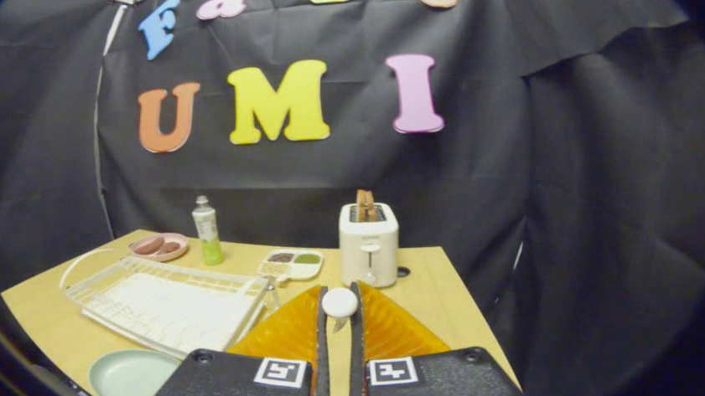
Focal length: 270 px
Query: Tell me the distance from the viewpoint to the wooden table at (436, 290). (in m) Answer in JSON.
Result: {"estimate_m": 0.539}
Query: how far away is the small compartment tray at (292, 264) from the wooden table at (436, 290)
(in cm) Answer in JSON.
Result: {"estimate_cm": 36.6}
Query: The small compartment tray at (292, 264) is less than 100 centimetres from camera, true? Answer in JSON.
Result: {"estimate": true}
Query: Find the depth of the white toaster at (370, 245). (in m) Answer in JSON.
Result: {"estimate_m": 0.532}
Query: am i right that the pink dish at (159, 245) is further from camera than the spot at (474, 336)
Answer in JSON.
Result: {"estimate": true}
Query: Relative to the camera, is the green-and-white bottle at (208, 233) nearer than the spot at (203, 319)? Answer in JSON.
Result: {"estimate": false}
